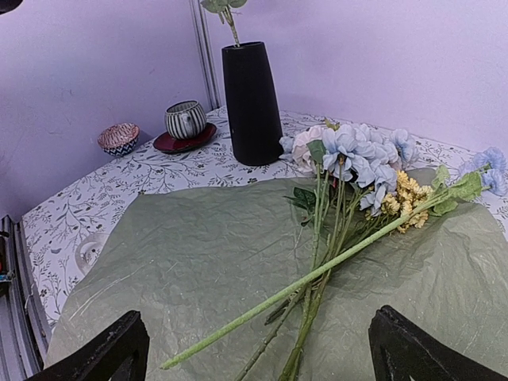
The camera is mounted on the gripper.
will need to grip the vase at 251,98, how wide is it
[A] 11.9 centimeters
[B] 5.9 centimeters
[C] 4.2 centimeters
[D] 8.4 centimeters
[D]
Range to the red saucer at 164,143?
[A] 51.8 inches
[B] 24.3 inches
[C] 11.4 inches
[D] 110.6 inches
[B]
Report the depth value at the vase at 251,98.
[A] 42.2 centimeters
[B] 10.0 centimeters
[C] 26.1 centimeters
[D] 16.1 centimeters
[A]
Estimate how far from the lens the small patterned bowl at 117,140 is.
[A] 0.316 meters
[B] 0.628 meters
[B]
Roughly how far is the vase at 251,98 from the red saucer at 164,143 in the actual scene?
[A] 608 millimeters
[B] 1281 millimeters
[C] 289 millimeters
[C]
